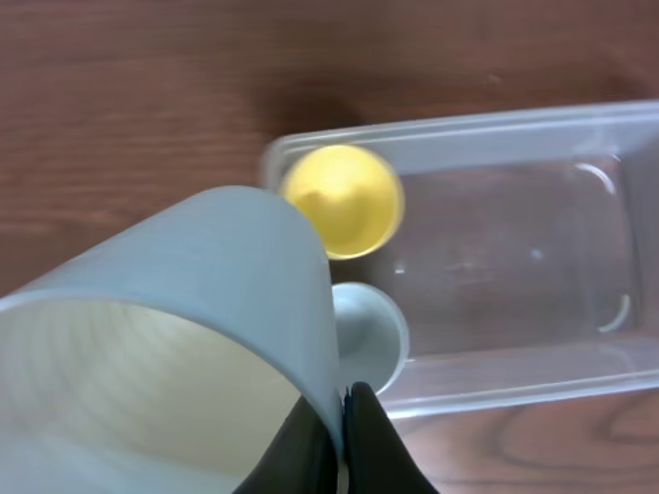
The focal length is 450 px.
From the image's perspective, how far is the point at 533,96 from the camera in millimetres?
390

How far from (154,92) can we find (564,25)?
1.206 ft

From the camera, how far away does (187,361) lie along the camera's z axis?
142 millimetres

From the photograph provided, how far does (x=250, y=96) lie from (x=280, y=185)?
13.0cm

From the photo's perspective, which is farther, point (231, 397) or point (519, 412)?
point (519, 412)

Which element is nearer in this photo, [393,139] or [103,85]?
[393,139]

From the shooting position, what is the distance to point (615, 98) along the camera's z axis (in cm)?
39.3

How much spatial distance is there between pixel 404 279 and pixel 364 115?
0.475ft

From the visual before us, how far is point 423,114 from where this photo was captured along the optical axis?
387 mm

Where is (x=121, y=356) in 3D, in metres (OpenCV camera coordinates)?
(-0.061, 0.032, 0.130)

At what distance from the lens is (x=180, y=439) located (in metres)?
0.124

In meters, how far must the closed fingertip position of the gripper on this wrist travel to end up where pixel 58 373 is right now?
0.069

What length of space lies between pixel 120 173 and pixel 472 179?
0.990 feet

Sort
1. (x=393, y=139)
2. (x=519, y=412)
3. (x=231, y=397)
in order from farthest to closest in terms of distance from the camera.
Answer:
(x=519, y=412) → (x=393, y=139) → (x=231, y=397)

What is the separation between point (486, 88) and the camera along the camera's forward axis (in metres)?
0.390

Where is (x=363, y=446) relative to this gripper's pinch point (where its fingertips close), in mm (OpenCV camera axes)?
(6, -4, -28)

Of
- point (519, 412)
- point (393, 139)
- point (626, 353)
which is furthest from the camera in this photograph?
point (519, 412)

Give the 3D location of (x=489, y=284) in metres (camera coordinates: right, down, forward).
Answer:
(0.136, 0.032, 0.379)

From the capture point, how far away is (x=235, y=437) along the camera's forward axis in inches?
5.02

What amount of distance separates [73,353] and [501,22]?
42.1 cm

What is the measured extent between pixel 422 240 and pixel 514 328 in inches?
4.26

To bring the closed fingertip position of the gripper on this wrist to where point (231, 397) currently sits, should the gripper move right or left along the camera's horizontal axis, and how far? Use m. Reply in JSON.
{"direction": "left", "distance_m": 0.029}

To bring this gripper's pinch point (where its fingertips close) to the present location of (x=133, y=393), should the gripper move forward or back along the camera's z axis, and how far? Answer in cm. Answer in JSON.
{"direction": "forward", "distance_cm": 3.2}

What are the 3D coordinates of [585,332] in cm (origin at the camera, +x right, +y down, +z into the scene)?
(22.0, 7.4, 37.9)

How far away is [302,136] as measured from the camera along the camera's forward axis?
289 mm

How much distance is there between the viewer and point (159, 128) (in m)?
0.382
